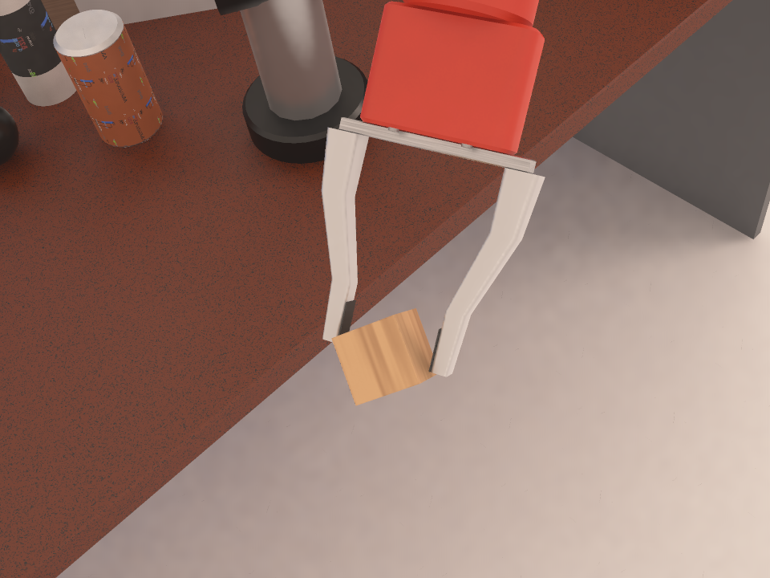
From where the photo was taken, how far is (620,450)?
4.360 feet

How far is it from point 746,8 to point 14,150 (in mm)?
934

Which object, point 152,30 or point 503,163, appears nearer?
point 503,163

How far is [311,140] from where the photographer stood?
0.861m

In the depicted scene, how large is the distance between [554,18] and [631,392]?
62.8 centimetres

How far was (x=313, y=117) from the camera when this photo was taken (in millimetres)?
873

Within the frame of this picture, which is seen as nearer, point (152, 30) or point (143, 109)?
point (143, 109)

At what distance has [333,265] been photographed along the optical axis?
0.429m

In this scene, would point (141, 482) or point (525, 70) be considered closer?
point (525, 70)

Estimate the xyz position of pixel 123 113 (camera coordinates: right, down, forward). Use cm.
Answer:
(-25.1, -16.8, 89.8)

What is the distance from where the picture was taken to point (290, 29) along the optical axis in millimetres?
793

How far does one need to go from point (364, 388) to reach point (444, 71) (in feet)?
0.468

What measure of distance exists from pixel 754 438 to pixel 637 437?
16.0 cm

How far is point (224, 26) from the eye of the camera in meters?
1.034

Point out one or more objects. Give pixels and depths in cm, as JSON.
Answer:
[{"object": "can", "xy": [108, 77], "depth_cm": 86.3}]

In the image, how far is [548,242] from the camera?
61.74 inches

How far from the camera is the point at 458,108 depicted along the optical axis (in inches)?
15.59

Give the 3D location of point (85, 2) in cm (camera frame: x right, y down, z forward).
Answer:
(-33.1, -31.6, 103.3)
